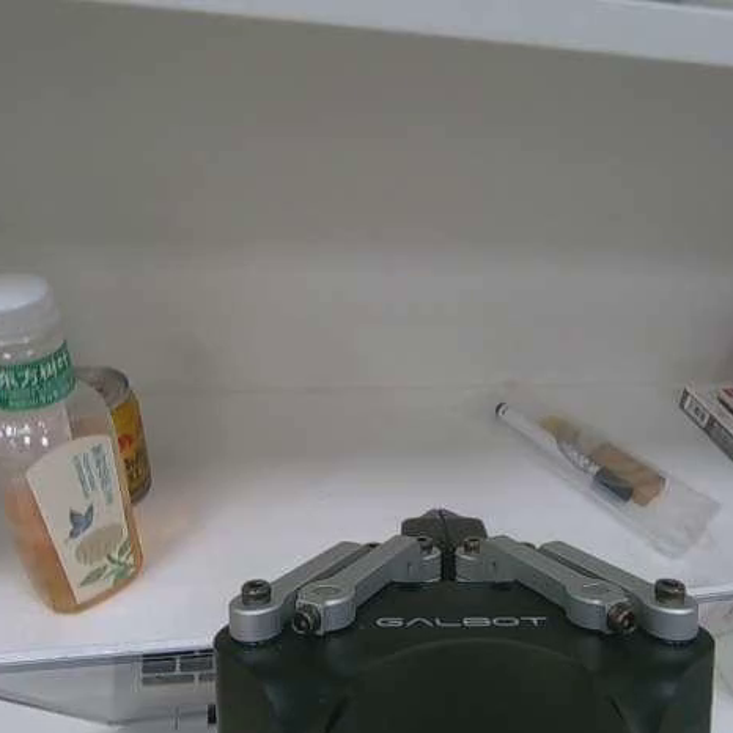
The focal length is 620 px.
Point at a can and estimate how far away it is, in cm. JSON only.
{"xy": [109, 381], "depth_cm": 41.6}
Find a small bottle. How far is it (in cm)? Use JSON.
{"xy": [41, 428], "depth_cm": 30.5}
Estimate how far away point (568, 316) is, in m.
0.59
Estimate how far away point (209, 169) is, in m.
0.45
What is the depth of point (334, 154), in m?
0.46
